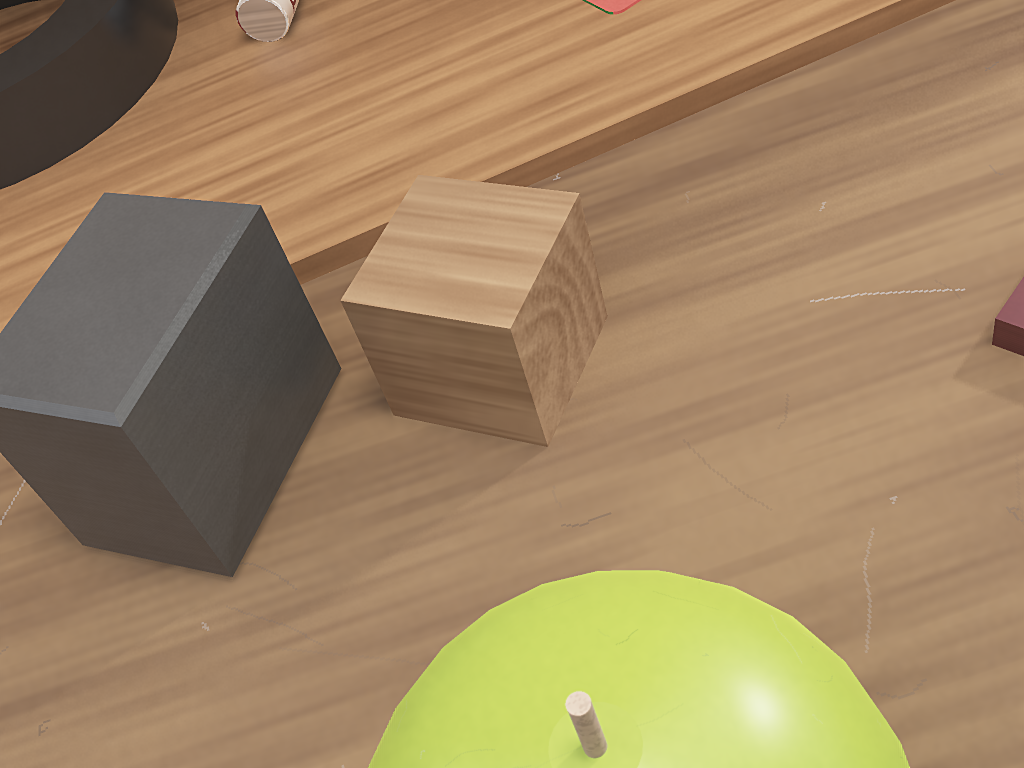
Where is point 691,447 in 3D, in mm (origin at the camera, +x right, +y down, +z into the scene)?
(33, 12, 225)

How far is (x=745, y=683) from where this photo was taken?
131 millimetres

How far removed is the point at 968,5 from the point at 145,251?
197 millimetres

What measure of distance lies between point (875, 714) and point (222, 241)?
5.24 inches

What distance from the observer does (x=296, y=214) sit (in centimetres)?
28.2

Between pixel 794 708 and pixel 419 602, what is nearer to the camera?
pixel 794 708

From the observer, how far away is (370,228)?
0.896 feet

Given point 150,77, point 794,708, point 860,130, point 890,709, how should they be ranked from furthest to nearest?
point 150,77, point 860,130, point 890,709, point 794,708

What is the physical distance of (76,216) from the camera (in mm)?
299

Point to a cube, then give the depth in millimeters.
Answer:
[480,306], 212 millimeters

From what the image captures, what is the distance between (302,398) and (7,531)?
66 millimetres

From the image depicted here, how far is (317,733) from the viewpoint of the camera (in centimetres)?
20.4

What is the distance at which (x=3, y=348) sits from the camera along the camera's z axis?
208 mm

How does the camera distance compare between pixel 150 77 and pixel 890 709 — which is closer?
pixel 890 709

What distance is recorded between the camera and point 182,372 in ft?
0.673

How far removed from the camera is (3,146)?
1.004ft

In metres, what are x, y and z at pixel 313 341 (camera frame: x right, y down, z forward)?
(-0.039, -0.008, 0.243)

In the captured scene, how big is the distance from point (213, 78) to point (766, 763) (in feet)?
0.839
